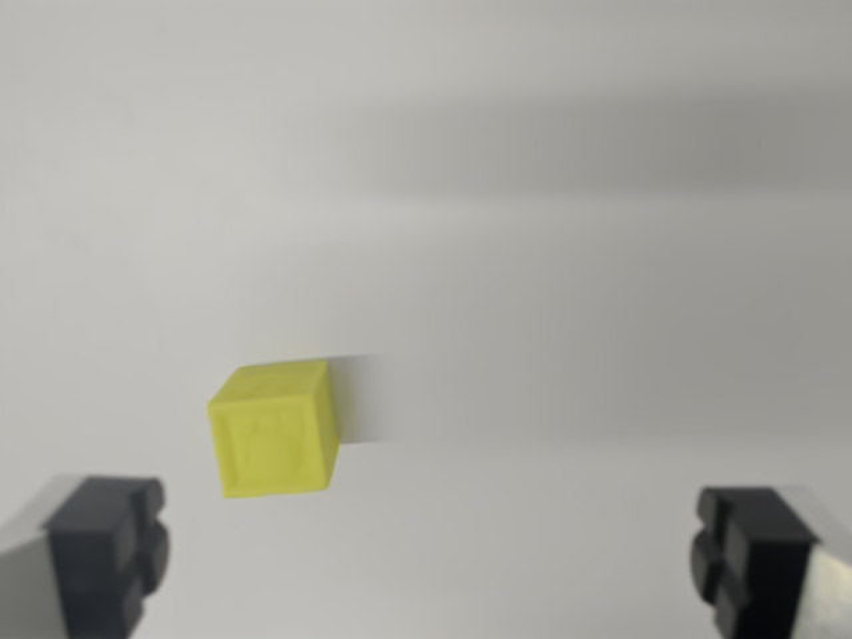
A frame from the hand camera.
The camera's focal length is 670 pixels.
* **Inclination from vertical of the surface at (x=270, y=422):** 88 deg
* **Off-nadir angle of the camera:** 15 deg
